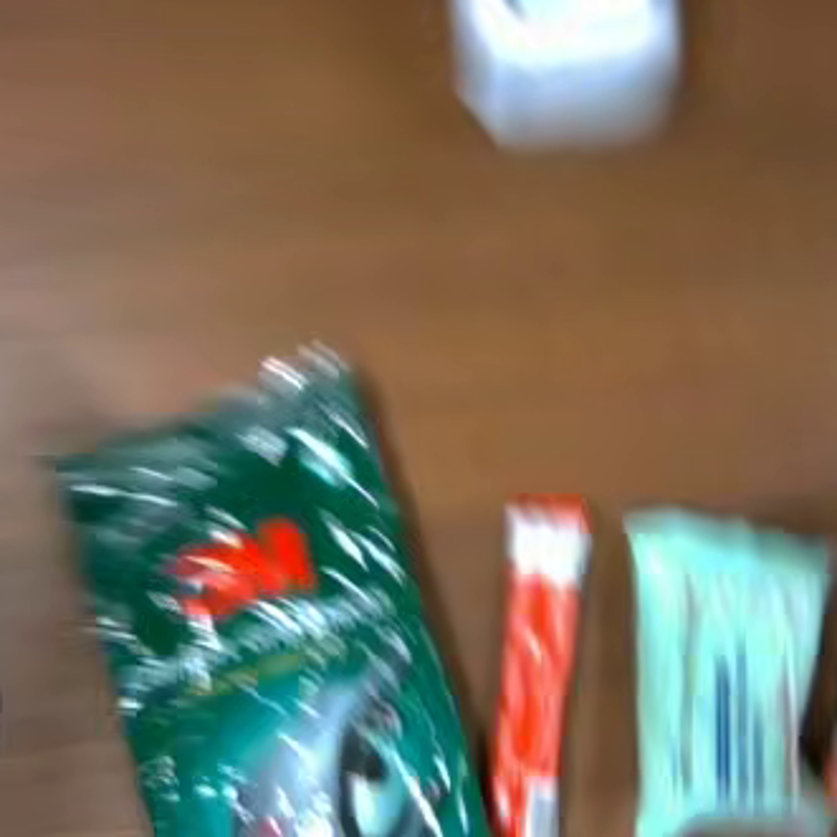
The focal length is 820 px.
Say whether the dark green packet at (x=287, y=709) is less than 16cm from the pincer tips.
Nope
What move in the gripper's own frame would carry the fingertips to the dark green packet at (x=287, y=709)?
Left: 5.8cm; down: 20.4cm; forward: 17.9cm
